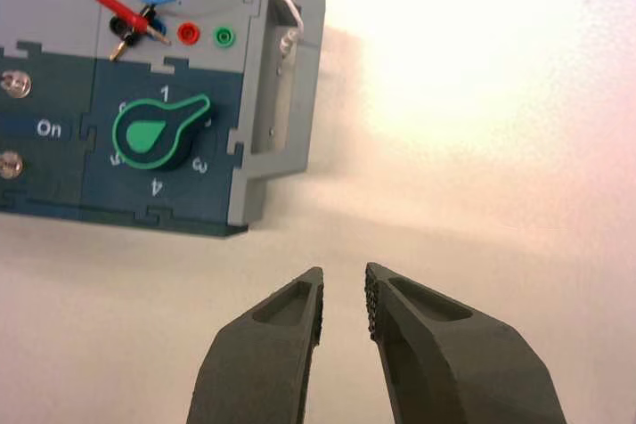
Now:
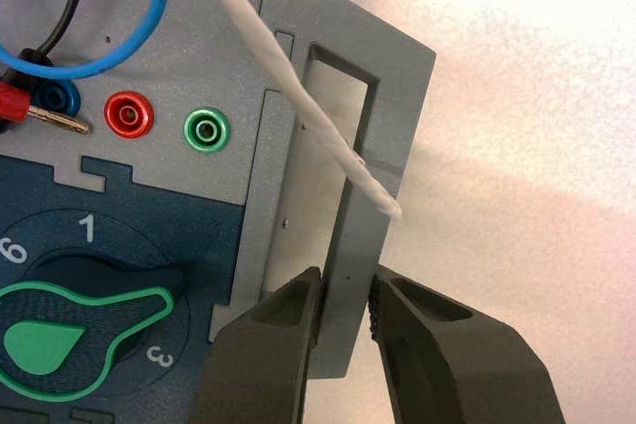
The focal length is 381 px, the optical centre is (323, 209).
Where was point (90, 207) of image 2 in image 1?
[167, 82]
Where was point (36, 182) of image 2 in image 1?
[142, 73]
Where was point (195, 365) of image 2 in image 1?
[219, 169]
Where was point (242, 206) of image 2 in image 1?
[242, 74]
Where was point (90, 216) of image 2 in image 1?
[167, 86]
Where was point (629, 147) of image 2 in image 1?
[480, 74]
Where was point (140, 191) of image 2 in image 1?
[191, 71]
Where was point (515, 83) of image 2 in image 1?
[400, 45]
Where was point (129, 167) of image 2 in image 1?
[187, 60]
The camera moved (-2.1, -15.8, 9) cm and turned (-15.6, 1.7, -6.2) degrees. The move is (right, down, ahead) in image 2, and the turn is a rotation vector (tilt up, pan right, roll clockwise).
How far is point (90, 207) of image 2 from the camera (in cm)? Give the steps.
Same point in image 1: (167, 82)
Lens distortion: small
Corrected for the turn = (167, 82) rotated by (15.6, -1.7, 6.2) degrees = (152, -72)
Parallax in y = -72 - 207 = -279 px
Pixels from centre = -72 - 209 = -281 px
Depth = (focal length · move down - pixels from centre · move ahead) / parallax = (381 · (-15.8) - (-281) · 9) / (-279) = (-6019.8 - (-2529)) / (-279) = -3490.8 / (-279) = 12.5 cm
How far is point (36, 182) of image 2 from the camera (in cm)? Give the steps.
Same point in image 1: (142, 73)
Lens distortion: small
Corrected for the turn = (142, 73) rotated by (15.6, -1.7, 6.2) degrees = (122, -88)
Parallax in y = -88 - 182 = -270 px
Pixels from centre = -88 - 209 = -297 px
Depth = (focal length · move down - pixels from centre · move ahead) / parallax = (381 · (-15.8) - (-297) · 9) / (-270) = (-6019.8 - (-2673)) / (-270) = -3346.8 / (-270) = 12.4 cm
